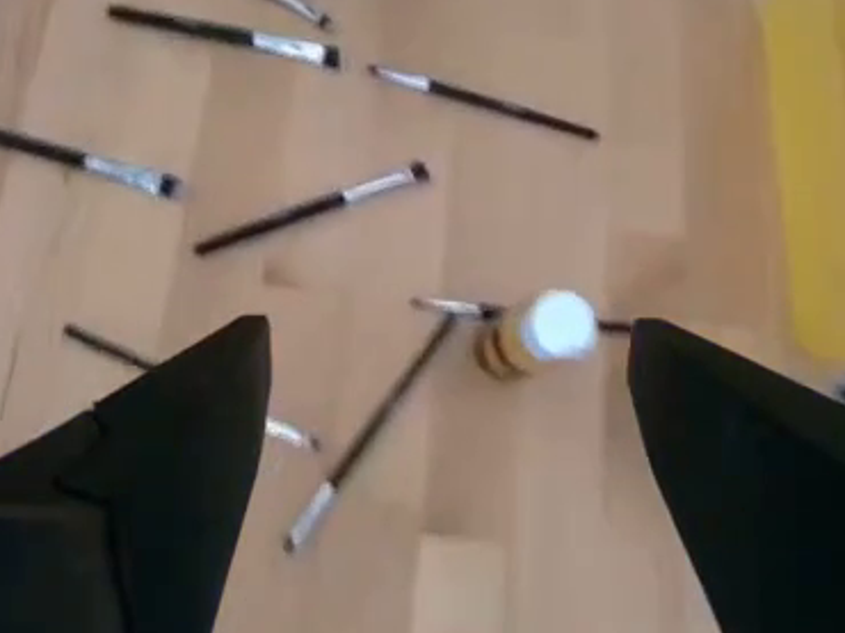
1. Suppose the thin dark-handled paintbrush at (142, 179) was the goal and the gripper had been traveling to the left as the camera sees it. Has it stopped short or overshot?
stopped short
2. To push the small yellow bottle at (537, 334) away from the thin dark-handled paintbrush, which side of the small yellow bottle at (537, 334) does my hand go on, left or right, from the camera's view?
left
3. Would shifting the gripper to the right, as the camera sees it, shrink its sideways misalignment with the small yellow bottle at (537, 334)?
yes
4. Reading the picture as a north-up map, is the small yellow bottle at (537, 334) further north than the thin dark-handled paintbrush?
no
